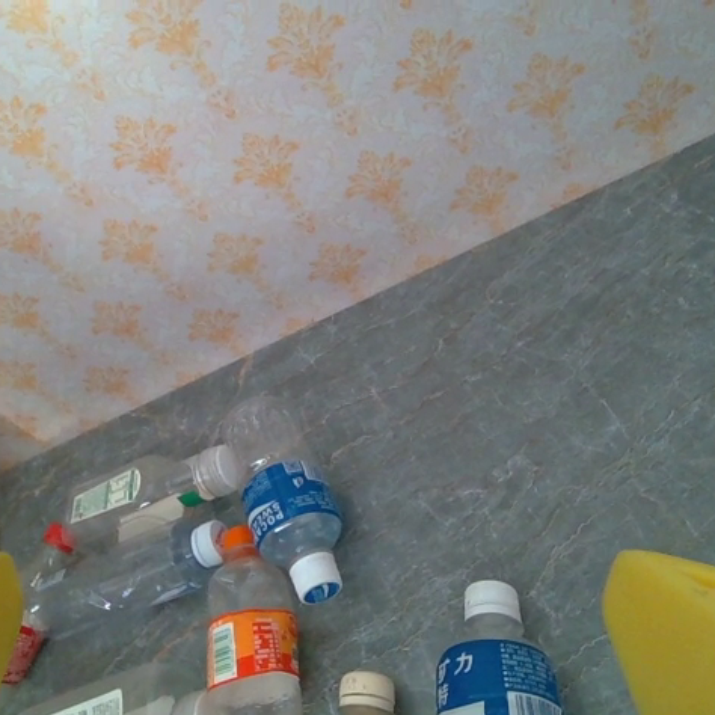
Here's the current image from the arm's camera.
**Suppose a robot drags the green-white label at (x=116, y=490) a little to the left. Relative to the image, is that toward the centre or away from the centre?
A. toward the centre
B. away from the centre**
B

**To slip past the green-white label at (x=116, y=490) without contact, should the gripper travel along the right or left part of the frame?
A. right
B. left**
A

